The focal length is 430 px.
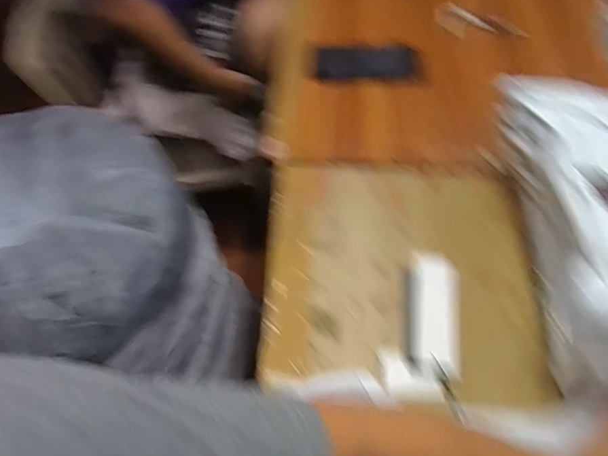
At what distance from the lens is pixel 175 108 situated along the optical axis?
1.00 metres

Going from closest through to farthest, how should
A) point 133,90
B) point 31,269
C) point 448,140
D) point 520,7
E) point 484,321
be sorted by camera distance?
1. point 484,321
2. point 31,269
3. point 448,140
4. point 520,7
5. point 133,90

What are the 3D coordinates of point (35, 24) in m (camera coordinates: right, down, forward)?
(-0.596, -0.451, 0.960)

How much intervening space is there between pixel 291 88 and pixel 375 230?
0.947ft

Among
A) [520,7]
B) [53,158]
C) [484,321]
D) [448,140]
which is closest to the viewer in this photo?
[484,321]

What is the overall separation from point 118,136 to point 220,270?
1.029 feet

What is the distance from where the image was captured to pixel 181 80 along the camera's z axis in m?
0.96

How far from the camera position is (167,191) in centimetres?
63.8

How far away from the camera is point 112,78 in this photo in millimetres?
1072

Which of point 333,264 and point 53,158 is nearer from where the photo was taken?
point 333,264

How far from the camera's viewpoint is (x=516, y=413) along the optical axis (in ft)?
1.29

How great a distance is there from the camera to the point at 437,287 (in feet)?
1.52

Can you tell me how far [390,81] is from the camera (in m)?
0.68

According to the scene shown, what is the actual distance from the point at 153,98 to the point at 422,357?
83.2 cm

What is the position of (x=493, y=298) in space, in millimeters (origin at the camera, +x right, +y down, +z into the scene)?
(200, 74, 459)

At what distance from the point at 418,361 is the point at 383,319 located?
5.3 centimetres

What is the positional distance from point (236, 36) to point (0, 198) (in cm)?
55.2

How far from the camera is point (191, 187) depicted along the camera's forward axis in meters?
1.16

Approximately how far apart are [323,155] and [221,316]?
0.43 m

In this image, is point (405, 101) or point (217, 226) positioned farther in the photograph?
point (217, 226)

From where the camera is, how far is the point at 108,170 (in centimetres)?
63.4

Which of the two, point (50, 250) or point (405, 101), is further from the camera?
point (405, 101)

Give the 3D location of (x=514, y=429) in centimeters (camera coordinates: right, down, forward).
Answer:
(18.4, 17.6, 38.1)
